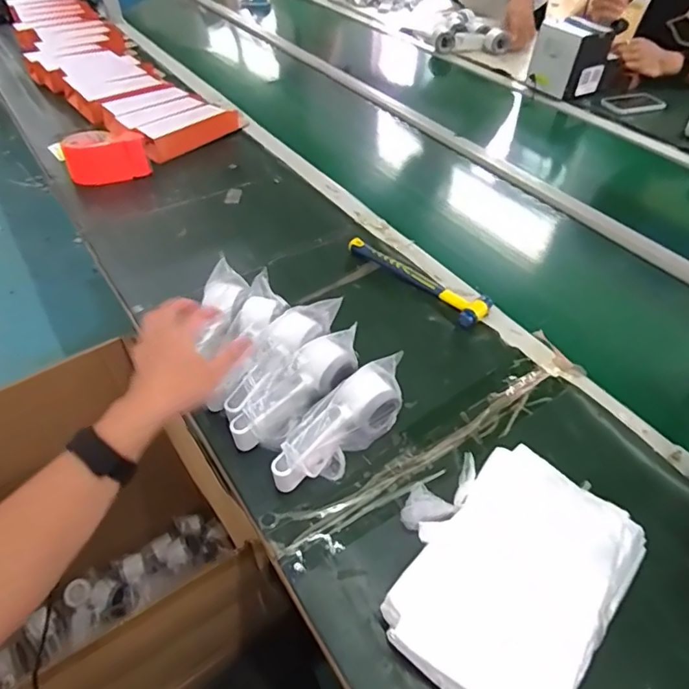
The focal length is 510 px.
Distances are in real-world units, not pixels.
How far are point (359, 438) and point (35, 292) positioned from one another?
5.827 feet

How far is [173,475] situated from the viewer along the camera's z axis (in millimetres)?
1168

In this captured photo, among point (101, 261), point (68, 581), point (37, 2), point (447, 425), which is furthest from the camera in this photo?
point (37, 2)

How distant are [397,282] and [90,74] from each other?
932 millimetres

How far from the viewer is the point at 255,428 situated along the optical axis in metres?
0.546

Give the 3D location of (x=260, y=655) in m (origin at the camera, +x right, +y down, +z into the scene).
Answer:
(-0.120, 0.444, 0.726)

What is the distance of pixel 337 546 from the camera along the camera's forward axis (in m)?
0.499

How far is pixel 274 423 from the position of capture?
558 mm

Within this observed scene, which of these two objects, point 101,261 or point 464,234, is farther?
point 464,234

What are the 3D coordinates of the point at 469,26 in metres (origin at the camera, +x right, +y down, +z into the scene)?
(0.380, -0.963, 1.540)

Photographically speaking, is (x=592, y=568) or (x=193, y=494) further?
(x=193, y=494)

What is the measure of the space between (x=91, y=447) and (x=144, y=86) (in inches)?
38.92

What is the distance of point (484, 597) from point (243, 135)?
100.0cm

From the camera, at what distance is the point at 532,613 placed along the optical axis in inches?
16.93

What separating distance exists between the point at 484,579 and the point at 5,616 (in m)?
0.386

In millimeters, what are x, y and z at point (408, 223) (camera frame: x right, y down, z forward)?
(259, -491, 2064)

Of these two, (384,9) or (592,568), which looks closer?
(592,568)

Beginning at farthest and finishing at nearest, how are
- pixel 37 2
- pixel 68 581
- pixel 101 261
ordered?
pixel 37 2
pixel 68 581
pixel 101 261

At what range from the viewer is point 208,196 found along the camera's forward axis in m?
0.941

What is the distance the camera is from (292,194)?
0.927 meters

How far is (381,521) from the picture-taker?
1.694 ft

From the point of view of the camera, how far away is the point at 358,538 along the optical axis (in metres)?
0.505

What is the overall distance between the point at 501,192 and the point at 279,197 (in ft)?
4.455
